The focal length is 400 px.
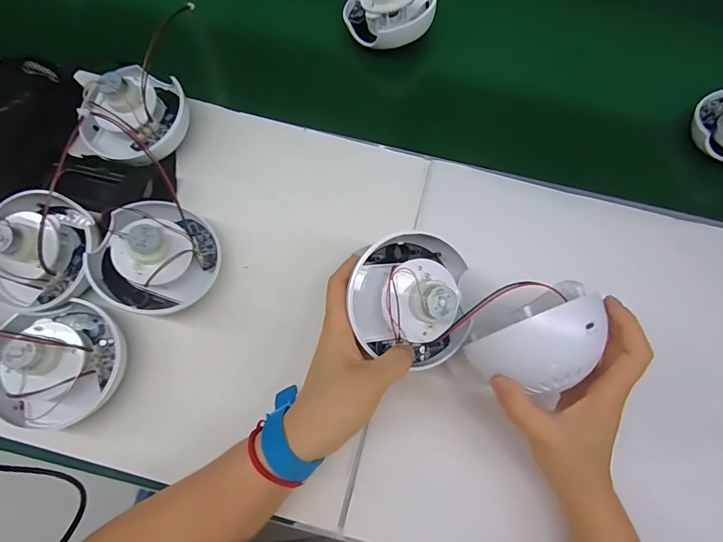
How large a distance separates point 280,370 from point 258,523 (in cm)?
13.9

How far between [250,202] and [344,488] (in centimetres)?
29.5

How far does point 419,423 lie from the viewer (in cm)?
36.9

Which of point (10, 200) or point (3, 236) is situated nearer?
point (3, 236)

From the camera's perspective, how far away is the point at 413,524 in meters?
0.352

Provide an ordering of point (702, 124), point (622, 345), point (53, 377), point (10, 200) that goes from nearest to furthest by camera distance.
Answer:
point (622, 345) < point (53, 377) < point (10, 200) < point (702, 124)

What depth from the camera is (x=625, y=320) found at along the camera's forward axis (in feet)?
0.931

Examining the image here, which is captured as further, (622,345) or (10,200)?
(10,200)

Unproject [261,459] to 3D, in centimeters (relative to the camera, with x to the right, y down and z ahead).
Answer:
(-6.9, 13.2, 28.4)

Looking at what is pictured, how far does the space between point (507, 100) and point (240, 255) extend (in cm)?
44.0

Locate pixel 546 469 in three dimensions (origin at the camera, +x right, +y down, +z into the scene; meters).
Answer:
(0.141, 0.151, 0.304)

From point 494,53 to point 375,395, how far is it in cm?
51.2

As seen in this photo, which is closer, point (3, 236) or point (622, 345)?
point (622, 345)

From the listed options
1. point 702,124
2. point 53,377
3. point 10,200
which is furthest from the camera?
point 702,124

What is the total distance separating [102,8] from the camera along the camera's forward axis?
0.636 metres

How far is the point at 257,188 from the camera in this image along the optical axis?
43.9 centimetres

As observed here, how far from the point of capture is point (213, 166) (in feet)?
1.420

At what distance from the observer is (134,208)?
383mm

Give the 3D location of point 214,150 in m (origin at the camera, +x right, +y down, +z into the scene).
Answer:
(-0.156, -0.129, 0.435)

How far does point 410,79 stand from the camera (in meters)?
0.581

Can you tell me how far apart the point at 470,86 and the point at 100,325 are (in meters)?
0.545

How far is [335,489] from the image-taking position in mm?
355

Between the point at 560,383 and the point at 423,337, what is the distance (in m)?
0.101
